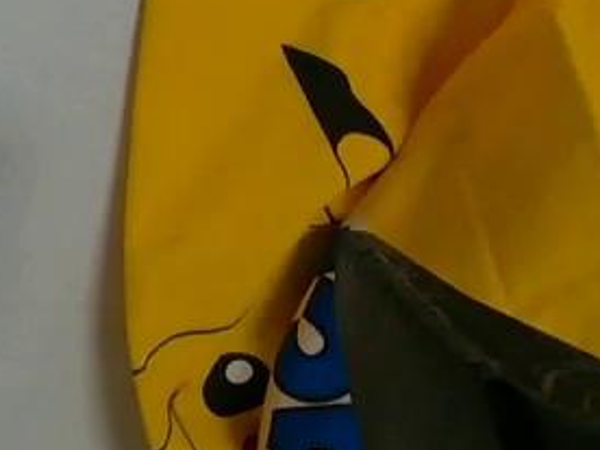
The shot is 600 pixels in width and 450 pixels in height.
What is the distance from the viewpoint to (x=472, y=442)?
0.09 meters

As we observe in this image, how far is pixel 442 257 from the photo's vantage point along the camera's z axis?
32.4cm

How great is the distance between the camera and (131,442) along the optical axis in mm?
333

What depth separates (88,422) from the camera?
312 mm

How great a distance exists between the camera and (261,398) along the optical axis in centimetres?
34.7

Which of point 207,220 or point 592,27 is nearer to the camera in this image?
point 207,220

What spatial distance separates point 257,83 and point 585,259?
5.07 inches

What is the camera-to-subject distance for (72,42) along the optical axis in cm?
24.1

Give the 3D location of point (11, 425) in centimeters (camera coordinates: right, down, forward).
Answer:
(-9.9, 6.9, 28.8)

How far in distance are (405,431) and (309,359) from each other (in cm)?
20.6

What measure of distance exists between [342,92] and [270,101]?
0.092 feet

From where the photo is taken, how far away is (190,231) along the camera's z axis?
30.2 centimetres

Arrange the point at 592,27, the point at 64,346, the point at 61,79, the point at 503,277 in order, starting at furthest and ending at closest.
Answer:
the point at 592,27, the point at 503,277, the point at 64,346, the point at 61,79

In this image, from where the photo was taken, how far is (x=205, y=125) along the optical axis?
287 millimetres

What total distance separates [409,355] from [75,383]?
214 mm

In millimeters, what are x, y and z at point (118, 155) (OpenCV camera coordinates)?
(-58, -22, 270)

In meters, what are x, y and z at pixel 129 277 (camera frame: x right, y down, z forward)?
(-0.059, 0.018, 0.291)

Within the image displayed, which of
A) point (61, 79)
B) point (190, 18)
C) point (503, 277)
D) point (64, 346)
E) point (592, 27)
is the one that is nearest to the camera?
point (61, 79)

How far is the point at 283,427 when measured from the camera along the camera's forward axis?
32.2cm

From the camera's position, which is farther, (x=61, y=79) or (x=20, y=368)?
(x=20, y=368)

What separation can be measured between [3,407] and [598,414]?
0.24 meters

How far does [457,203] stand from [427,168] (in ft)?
0.06

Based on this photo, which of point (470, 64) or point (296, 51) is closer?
point (296, 51)
